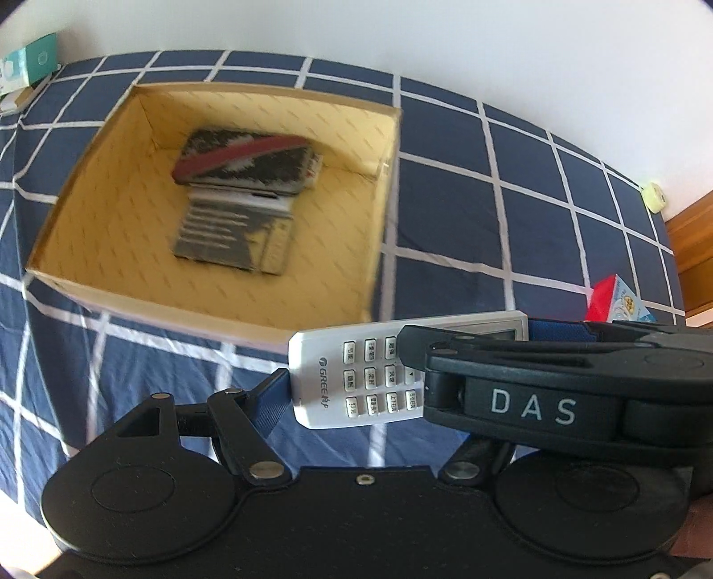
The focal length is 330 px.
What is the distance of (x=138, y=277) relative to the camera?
11.62 inches

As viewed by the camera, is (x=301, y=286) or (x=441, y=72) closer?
(x=301, y=286)

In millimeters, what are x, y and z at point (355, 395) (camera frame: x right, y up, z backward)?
(-4, -44, -138)

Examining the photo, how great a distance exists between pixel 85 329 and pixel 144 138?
243 mm

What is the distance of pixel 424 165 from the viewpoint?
0.417 metres

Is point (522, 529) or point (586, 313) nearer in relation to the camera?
point (522, 529)

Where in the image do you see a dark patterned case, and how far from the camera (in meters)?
(247, 165), 0.311 meters

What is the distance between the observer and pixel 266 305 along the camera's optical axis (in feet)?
1.029

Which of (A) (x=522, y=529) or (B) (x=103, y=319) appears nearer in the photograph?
(A) (x=522, y=529)

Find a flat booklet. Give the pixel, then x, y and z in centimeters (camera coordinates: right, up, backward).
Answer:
(232, 232), at (-13.6, 6.3, -31.9)

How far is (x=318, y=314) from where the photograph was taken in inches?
12.69

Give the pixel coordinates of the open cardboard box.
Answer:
(379, 209)

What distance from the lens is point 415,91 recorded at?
0.472m

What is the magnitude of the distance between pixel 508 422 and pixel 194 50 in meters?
0.694

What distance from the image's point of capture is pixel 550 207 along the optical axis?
44.3 cm

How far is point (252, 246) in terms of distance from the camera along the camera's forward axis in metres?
0.320

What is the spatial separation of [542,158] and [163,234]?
0.583 metres

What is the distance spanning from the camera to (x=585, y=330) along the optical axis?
0.448ft

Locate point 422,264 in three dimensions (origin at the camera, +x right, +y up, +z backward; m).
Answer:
(0.065, 0.033, -0.367)

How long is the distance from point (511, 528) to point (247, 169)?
1.139ft
